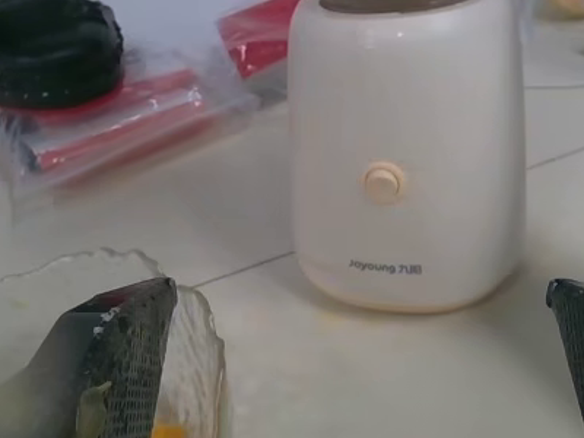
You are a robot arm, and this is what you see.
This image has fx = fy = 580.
<question>How far away from the viewer does pixel (x=60, y=146) sit? (in mm)</question>
<answer>490mm.</answer>
<question>From where this photo was taken, how far away is pixel (x=359, y=0)? (in mm)</question>
<answer>It's about 264mm away.</answer>
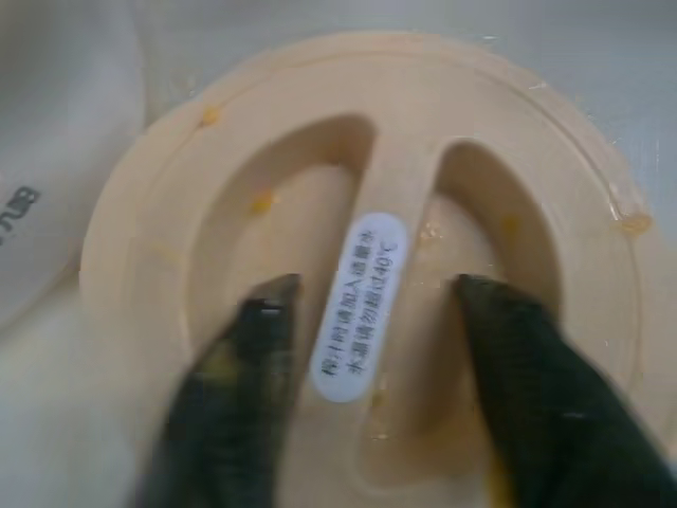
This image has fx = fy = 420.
<question>How far away from the viewer does pixel (x=359, y=430) sit? (in mm)</question>
<answer>85mm.</answer>
<question>From where this photo was taken, how far away is pixel (x=164, y=296)? (in mm)</question>
<answer>It's about 99mm away.</answer>
